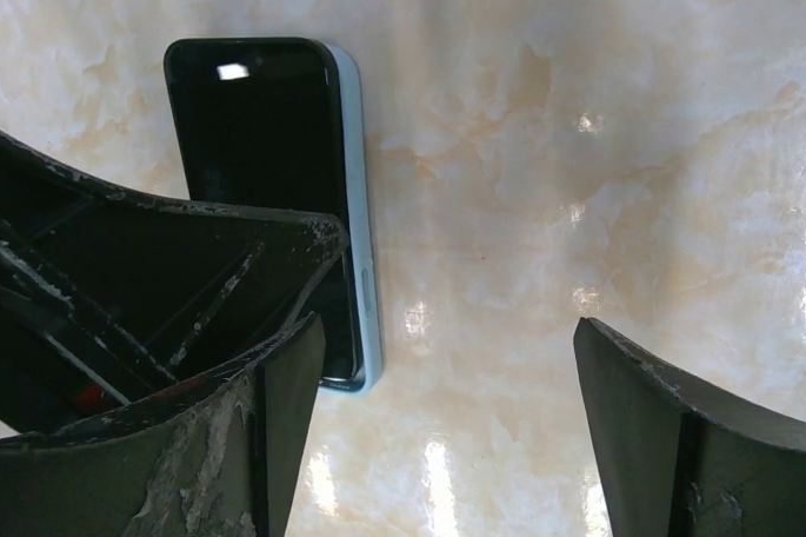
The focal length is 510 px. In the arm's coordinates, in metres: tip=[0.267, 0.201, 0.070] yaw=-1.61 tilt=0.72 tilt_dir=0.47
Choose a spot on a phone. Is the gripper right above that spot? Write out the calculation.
Phone: pixel (262, 92)
Going straight down, the gripper lands at: (508, 277)
Gap right in the picture ~ -0.090 m
Gap up in the picture ~ 0.069 m
Picture right, in the arm's axes = (cos(yaw), sin(yaw)) = (cos(-1.61), sin(-1.61)) = (-0.039, -0.999)
Picture up, in the arm's axes = (-sin(yaw), cos(yaw)) = (0.999, -0.039)
Move = gap right * picture right + gap up * picture up = -0.090 * (-0.039, -0.999) + 0.069 * (0.999, -0.039) = (0.072, 0.087) m
Target = tip + move = (0.267, 0.201) + (0.072, 0.087) = (0.339, 0.288) m
Length of the move = sqrt(0.072**2 + 0.087**2) = 0.113 m
Lined up (within 0.02 m)? 0.113 >= 0.02, so no
